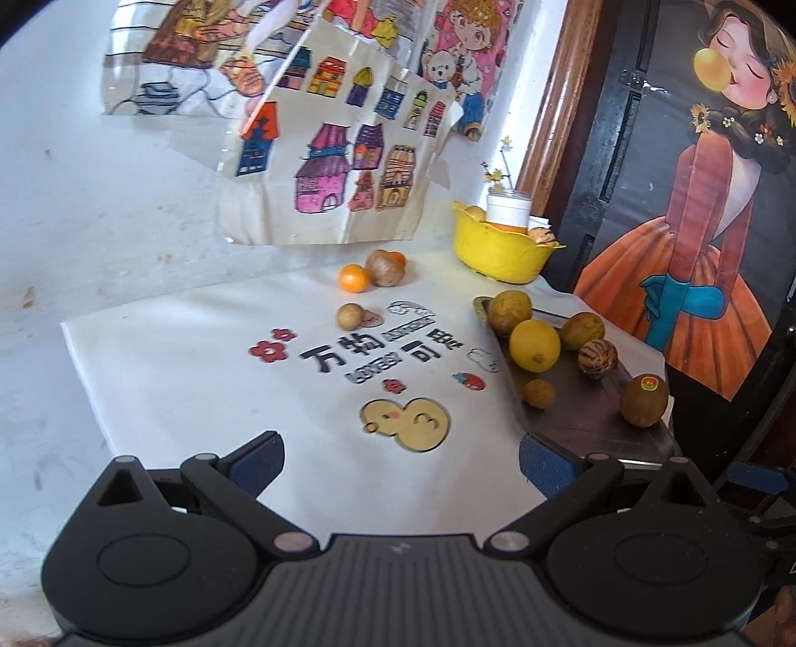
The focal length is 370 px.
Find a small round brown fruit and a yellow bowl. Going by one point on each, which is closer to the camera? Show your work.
Small round brown fruit: pixel (349, 316), depth ≈ 34.5 cm
Yellow bowl: pixel (498, 248), depth ≈ 58.6 cm
Comparison: 34.5 < 58.6
Closer to the camera: small round brown fruit
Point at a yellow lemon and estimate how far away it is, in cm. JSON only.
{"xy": [535, 345], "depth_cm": 35.8}
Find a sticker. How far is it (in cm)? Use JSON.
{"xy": [649, 383], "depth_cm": 32.0}
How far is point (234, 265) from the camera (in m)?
0.375
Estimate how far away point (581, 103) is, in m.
0.670
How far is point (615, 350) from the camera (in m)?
0.392
